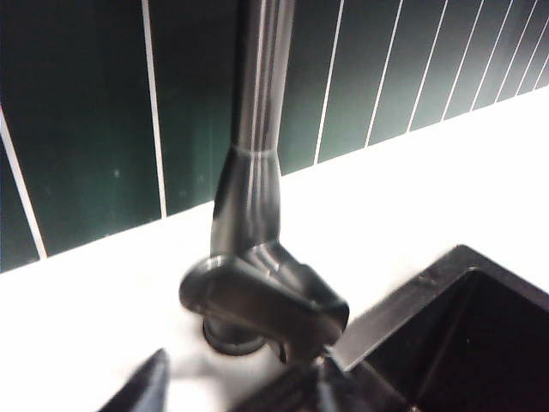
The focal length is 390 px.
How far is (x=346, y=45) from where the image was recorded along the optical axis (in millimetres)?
324

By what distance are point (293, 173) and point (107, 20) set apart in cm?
20.2

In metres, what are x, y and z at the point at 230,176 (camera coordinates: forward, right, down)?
(0.203, -0.027, -0.016)

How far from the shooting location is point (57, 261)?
0.241 metres

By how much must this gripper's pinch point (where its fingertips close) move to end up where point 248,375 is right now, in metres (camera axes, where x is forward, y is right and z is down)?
(0.156, -0.012, 0.070)

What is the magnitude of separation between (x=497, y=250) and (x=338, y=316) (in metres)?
0.274

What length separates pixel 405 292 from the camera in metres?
0.323

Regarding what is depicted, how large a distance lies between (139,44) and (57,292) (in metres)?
0.157

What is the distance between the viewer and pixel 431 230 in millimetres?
406

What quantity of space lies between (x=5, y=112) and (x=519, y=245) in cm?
44.2

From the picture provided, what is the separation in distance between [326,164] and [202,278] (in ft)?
0.914

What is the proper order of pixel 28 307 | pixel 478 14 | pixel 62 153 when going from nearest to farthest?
pixel 62 153 → pixel 28 307 → pixel 478 14

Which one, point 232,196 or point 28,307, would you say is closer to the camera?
point 232,196

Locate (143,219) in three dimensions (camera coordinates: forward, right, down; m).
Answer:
(0.272, -0.096, 0.009)

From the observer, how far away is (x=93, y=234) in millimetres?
251

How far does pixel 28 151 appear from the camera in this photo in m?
0.203

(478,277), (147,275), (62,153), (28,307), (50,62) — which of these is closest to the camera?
(50,62)

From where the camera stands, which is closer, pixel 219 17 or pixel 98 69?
pixel 98 69

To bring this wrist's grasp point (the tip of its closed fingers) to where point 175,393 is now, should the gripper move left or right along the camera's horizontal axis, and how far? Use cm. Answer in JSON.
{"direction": "left", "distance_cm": 5.5}

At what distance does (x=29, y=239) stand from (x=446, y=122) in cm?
49.0

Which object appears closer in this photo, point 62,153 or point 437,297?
point 62,153

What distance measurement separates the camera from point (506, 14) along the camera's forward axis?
0.490 meters

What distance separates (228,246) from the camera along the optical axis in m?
0.219

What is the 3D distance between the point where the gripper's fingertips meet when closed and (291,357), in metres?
0.096

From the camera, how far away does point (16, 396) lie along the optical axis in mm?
224

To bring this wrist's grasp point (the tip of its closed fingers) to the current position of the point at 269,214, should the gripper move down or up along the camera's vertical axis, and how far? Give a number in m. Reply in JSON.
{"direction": "up", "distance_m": 0.034}

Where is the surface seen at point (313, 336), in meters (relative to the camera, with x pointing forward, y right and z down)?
(0.185, 0.015, 0.062)
